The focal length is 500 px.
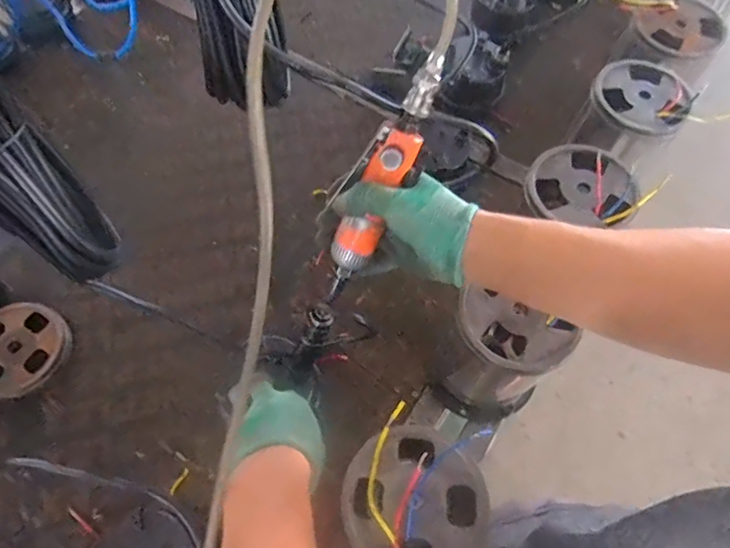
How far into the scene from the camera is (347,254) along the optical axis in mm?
475

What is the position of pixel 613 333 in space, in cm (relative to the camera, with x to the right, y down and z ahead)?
(19.7, 4.7, 39.8)

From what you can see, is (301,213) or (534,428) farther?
(534,428)

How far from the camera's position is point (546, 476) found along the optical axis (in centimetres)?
135.3

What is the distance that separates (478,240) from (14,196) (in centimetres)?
33.3

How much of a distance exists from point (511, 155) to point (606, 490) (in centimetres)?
99.4

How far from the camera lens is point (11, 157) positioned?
288 millimetres

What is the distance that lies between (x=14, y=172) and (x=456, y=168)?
0.562 meters

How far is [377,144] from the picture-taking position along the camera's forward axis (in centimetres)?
43.6

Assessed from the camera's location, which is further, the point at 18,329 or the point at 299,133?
the point at 299,133

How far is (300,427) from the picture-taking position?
1.480ft

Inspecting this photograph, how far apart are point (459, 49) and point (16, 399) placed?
802mm

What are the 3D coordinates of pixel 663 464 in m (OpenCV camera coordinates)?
(0.778, 0.496, 1.309)

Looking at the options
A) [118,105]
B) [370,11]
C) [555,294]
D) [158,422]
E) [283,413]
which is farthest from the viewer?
[370,11]

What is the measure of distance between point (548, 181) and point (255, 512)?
1.407ft

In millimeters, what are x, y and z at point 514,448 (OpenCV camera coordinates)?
(410, 477, 1376)

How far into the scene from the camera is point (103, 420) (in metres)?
0.619

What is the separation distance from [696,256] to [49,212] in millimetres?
432

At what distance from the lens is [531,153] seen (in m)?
0.835

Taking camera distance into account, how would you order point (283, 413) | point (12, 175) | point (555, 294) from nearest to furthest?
point (12, 175), point (555, 294), point (283, 413)

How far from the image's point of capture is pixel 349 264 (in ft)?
1.572

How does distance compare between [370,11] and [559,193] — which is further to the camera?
[370,11]

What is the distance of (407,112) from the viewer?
42.2 centimetres
